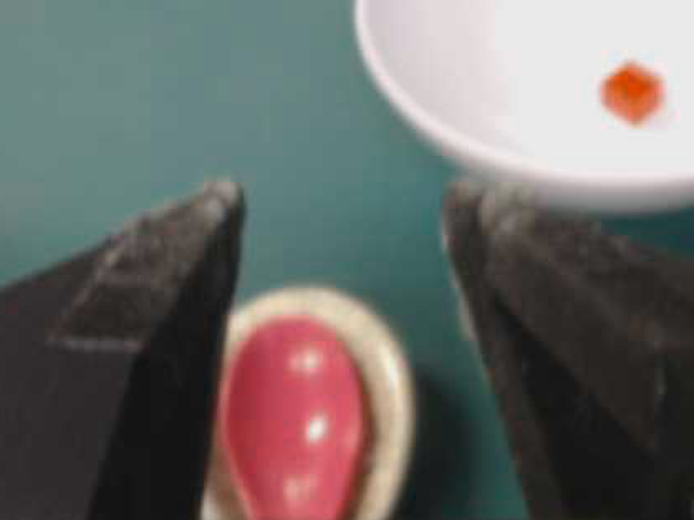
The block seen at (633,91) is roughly 0.02m across.
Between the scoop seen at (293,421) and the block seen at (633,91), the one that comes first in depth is the scoop.
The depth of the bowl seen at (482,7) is 0.40m.
